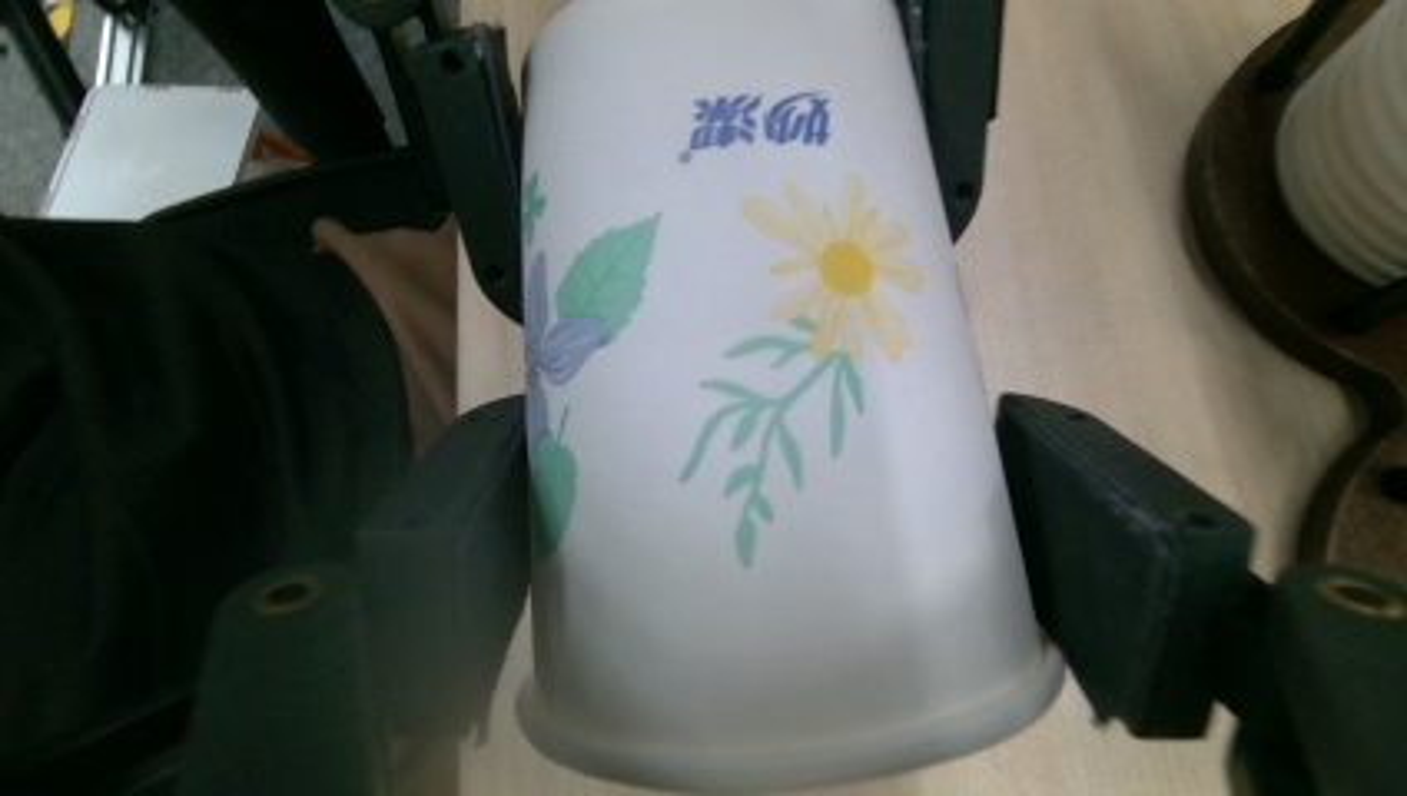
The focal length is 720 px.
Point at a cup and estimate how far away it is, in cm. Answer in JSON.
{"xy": [771, 412], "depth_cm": 6.2}
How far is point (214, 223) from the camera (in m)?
0.422
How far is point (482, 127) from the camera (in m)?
0.089
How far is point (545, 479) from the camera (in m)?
0.071
